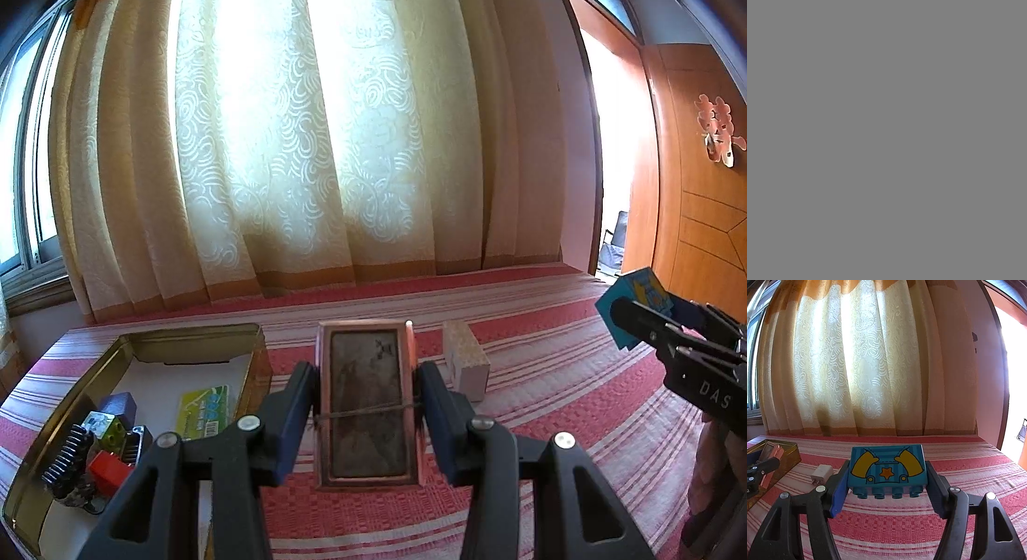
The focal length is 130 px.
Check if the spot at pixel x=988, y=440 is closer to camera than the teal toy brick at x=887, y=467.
No
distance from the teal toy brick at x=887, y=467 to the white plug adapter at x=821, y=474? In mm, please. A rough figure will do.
209
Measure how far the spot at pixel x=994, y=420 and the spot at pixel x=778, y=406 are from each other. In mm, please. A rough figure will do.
1087
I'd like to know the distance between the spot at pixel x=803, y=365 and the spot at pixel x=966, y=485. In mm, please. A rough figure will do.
644
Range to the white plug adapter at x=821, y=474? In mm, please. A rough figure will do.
237
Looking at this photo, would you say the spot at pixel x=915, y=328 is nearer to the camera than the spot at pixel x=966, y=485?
No
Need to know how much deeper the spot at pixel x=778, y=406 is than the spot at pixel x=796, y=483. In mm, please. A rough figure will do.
249
